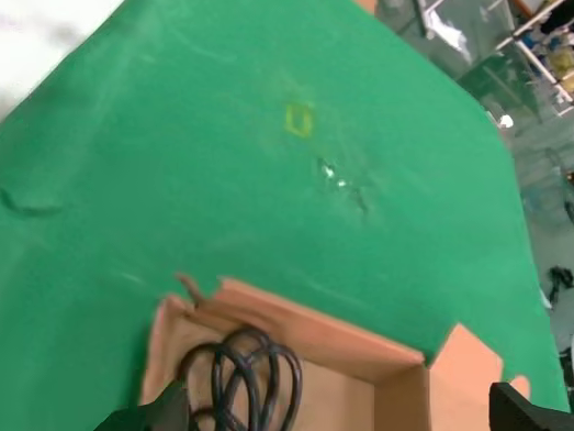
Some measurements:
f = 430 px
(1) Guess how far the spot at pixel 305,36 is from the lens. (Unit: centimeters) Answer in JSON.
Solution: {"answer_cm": 51.6}
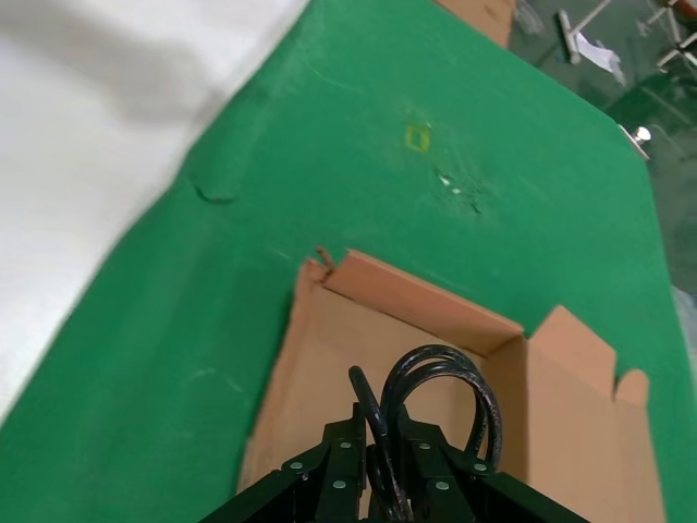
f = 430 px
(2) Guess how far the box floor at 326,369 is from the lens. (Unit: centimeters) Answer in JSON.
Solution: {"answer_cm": 33.4}
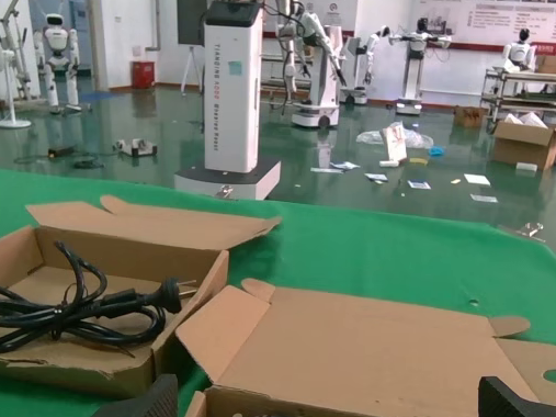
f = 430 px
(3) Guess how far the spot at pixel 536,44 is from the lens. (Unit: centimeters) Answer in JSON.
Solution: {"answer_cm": 586.1}
